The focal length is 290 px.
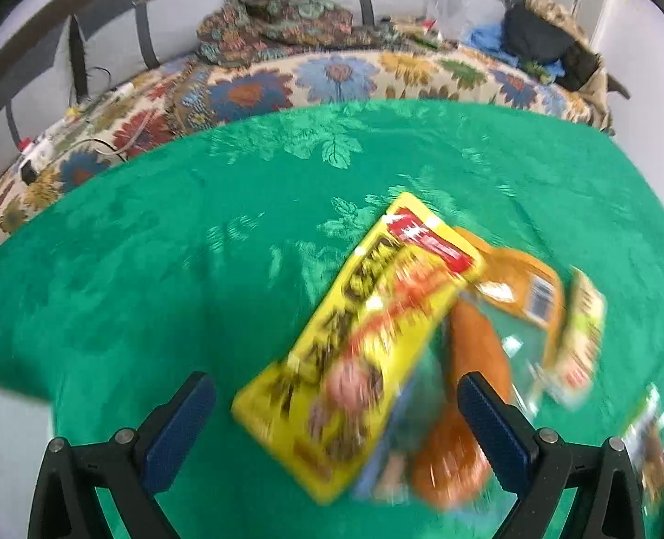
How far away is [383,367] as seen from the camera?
0.433 ft

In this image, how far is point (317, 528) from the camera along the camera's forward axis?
99 mm

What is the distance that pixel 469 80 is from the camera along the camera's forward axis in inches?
20.43

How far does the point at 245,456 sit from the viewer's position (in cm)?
11.8

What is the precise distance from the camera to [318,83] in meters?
0.48

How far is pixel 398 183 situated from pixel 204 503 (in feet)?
0.81

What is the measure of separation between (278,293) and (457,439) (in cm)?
12.4

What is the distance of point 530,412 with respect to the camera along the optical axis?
122 millimetres

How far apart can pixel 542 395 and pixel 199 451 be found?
202mm

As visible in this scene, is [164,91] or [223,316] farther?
[164,91]

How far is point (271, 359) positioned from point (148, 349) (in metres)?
0.08

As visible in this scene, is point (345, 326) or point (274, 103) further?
point (274, 103)

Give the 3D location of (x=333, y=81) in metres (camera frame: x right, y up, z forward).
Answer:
(0.003, 0.380, 0.487)

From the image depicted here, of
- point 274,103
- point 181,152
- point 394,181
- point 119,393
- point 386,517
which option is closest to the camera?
point 386,517

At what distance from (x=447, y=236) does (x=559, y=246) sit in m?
0.12

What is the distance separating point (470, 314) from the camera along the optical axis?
145mm

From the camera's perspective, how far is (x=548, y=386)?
12.6 centimetres

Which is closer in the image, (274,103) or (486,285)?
(486,285)

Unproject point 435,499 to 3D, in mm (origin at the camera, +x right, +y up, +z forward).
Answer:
(49, -106, 95)

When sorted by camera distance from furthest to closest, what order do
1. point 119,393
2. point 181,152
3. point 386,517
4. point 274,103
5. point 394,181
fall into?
point 274,103 → point 181,152 → point 394,181 → point 119,393 → point 386,517

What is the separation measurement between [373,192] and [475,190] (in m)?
0.09

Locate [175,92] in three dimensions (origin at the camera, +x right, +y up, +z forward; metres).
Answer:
(-0.337, 0.392, 0.466)

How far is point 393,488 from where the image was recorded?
0.359 ft
